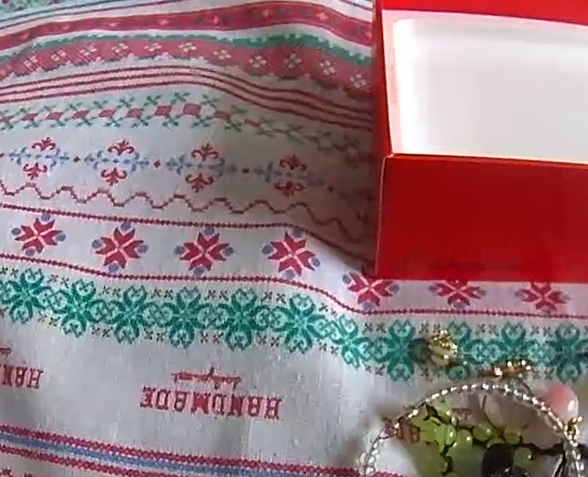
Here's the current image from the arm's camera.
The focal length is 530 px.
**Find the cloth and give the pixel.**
x=158, y=270

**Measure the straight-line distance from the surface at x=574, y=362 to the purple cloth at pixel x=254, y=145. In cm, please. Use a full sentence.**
I'd need a view that shows the purple cloth, and this one doesn't.

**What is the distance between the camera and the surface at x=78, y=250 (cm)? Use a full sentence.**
The distance from the camera to the surface at x=78, y=250 is 20.3 centimetres.

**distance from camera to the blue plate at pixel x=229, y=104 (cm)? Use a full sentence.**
I don't see the blue plate anywhere in the frame.

